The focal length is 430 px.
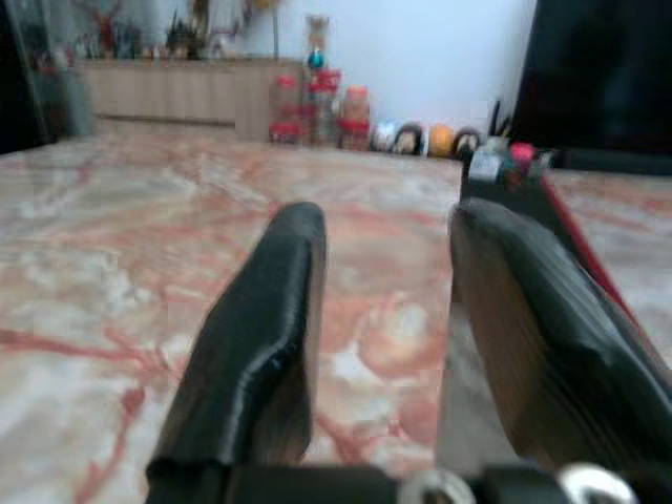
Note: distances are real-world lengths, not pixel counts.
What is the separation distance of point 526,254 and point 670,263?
1.774 feet

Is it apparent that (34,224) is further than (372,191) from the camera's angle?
No

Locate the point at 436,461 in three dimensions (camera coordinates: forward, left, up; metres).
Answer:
(0.243, -0.057, -0.120)

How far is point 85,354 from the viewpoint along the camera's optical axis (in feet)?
1.028

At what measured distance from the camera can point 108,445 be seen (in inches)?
9.60

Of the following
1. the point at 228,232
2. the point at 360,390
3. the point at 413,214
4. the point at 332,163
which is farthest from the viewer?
the point at 332,163

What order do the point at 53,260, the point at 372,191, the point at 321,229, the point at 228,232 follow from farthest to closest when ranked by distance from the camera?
1. the point at 372,191
2. the point at 228,232
3. the point at 53,260
4. the point at 321,229

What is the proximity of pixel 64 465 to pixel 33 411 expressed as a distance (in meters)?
0.055

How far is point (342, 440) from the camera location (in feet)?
0.824

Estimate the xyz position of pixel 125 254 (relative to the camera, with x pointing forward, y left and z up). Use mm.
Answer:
(466, 229, -4)

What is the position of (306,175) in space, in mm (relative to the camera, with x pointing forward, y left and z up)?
(783, 54, 137)

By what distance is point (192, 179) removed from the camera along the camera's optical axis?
743 mm

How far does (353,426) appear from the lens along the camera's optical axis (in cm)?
26.0

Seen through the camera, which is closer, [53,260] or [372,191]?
[53,260]

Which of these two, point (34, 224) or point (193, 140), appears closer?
point (34, 224)

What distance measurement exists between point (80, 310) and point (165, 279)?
0.077m

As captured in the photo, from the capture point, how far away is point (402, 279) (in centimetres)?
42.9

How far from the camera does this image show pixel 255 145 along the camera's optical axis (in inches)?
39.87

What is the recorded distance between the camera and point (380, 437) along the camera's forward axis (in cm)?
25.4

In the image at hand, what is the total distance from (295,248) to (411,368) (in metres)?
0.260

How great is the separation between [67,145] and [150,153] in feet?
0.730

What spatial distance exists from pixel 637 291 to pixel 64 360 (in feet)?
1.675

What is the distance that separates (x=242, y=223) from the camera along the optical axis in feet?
1.832
